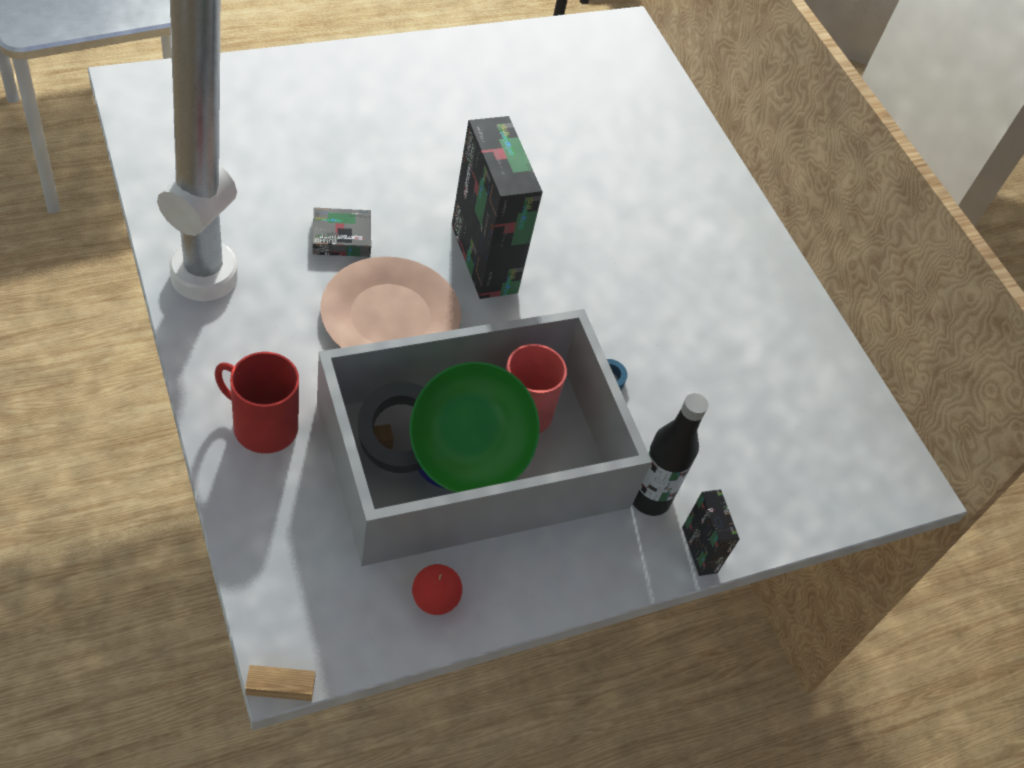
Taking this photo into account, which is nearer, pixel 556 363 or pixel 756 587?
pixel 556 363

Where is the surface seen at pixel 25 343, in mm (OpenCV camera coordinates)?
(-1008, -84, 2445)

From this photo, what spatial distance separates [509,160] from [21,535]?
1209mm

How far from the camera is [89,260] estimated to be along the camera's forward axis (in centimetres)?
259.5

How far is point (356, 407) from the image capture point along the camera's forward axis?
165.3 centimetres

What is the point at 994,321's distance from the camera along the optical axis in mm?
1583

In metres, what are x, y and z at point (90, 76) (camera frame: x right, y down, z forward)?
(-0.700, -0.510, 1.959)

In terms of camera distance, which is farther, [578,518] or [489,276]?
[489,276]

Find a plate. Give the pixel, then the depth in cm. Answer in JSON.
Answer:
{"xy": [387, 302], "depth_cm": 177.0}

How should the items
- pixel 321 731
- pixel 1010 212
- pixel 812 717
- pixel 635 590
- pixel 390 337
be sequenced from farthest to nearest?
pixel 1010 212, pixel 812 717, pixel 321 731, pixel 390 337, pixel 635 590

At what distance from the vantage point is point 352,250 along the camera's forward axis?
1.806 m

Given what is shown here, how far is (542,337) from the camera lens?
1.670 metres

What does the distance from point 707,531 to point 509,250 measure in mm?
504

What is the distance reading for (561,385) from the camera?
1602 millimetres

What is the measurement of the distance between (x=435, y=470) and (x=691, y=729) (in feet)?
3.091

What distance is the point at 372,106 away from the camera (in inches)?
79.54

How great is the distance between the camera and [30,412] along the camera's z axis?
235.2cm

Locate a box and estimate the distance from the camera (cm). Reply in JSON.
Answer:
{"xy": [341, 232], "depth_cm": 180.9}

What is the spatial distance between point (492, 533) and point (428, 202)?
2.011 ft
